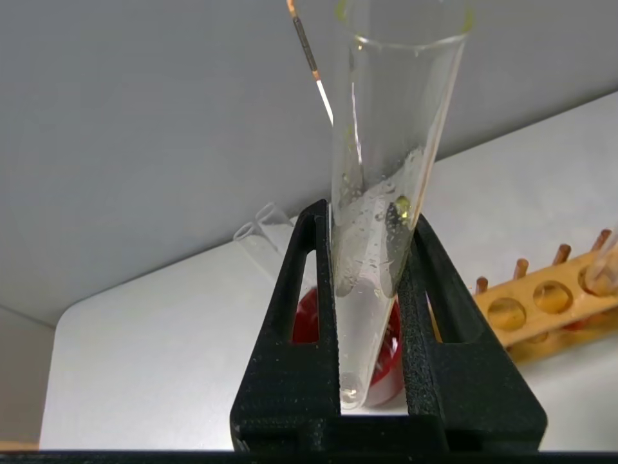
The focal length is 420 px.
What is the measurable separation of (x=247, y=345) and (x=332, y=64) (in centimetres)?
26.4

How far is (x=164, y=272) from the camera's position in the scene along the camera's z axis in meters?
0.482

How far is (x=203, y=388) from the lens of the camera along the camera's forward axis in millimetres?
393

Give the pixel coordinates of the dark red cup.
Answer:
(389, 363)

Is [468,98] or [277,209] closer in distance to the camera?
[468,98]

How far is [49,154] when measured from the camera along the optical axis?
1.117 ft

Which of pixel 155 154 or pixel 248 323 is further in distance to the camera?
pixel 248 323

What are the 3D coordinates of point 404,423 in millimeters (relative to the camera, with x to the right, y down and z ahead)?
(14, 29, 62)

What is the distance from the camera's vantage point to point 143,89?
12.45 inches

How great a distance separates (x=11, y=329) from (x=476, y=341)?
1.946ft

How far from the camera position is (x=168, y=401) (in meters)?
0.398

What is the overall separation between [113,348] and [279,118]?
0.301 meters

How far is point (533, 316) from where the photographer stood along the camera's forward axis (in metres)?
0.250

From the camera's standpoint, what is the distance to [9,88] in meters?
0.293

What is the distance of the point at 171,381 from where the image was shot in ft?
1.334

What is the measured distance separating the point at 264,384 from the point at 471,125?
0.414 meters

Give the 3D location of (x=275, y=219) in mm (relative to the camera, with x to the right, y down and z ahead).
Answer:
(-37, -14, 469)

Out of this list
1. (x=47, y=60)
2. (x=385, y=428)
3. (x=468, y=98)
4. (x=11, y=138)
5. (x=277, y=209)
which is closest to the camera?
(x=385, y=428)
